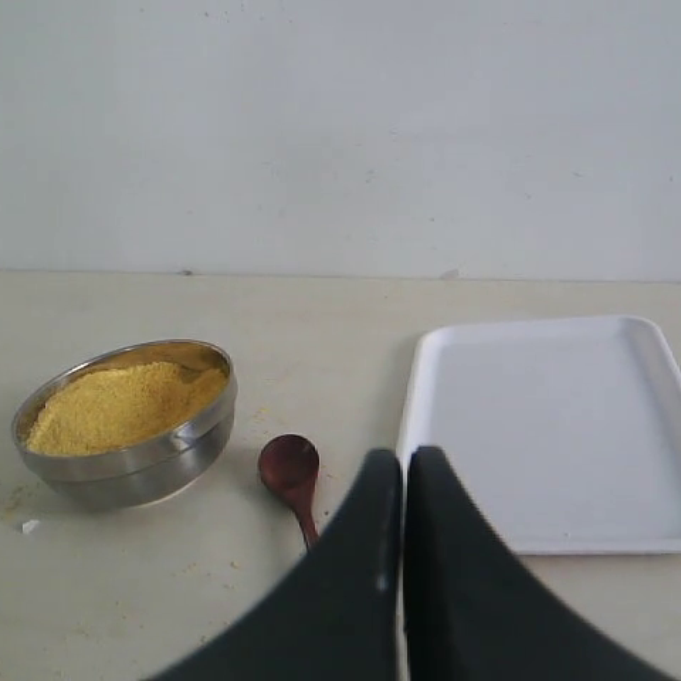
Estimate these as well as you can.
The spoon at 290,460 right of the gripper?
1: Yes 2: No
2

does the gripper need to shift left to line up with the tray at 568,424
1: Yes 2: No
2

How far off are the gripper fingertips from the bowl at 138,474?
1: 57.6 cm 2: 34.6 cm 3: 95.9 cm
2

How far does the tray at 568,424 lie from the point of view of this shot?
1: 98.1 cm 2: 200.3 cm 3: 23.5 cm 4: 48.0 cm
4

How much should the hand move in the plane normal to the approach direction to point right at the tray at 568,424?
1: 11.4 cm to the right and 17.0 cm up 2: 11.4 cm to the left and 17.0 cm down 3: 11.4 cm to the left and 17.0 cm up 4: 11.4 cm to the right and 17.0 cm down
4

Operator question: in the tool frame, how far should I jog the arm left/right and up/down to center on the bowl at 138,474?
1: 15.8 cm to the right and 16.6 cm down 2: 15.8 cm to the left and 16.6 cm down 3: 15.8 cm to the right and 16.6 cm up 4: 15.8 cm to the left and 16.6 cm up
2

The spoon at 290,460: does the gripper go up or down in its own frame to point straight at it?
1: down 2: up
1

